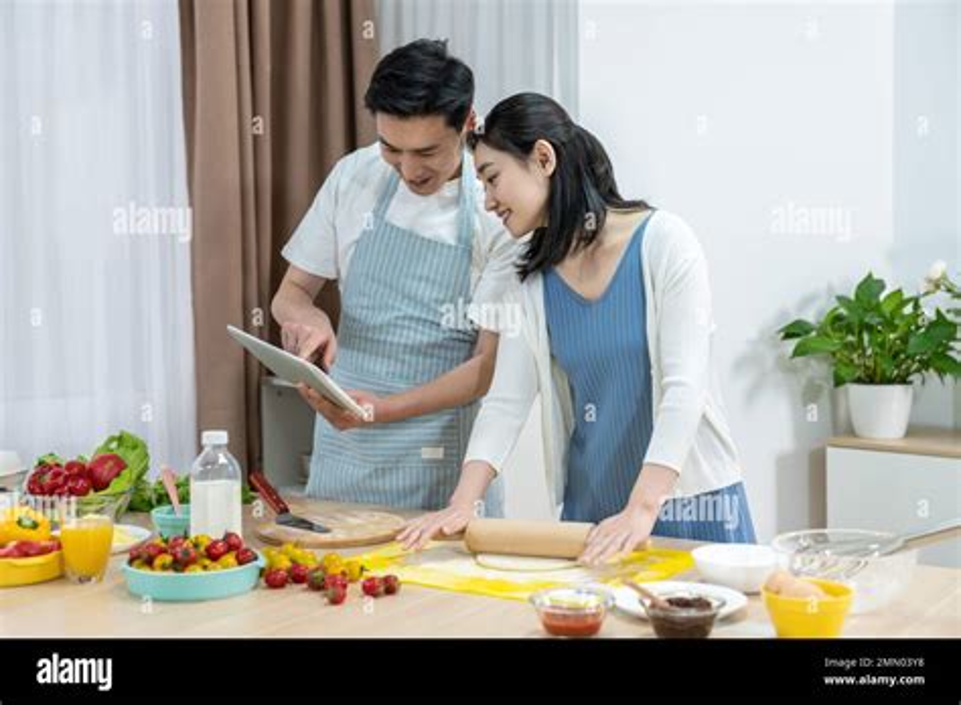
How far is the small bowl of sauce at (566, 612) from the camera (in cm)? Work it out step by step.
Opposite edges: (532, 603), (608, 603)
Real span ≈ 10.0 cm
Apparent span = 608 − 532 = 76 px
Focal length ≈ 1230 px
Depth = focal length × real span ÷ apparent span = 1230 × 10.0 ÷ 76 = 161.8 cm
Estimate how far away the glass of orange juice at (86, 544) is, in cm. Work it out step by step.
Opposite edges: (87, 514), (87, 581)
Real span ≈ 10.4 cm
Apparent span = 581 − 514 = 67 px
Depth = focal length × real span ÷ apparent span = 1230 × 10.4 ÷ 67 = 190.9 cm
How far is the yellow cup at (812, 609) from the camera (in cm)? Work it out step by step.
Opposite edges: (762, 599), (852, 599)
Real span ≈ 11.5 cm
Apparent span = 852 − 762 = 90 px
Depth = focal length × real span ÷ apparent span = 1230 × 11.5 ÷ 90 = 157.2 cm
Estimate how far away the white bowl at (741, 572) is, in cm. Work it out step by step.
Opposite edges: (693, 563), (780, 566)
Real span ≈ 12.9 cm
Apparent span = √((780 − 693)² + (566 − 563)²) = 87 px
Depth = focal length × real span ÷ apparent span = 1230 × 12.9 ÷ 87 = 182.4 cm
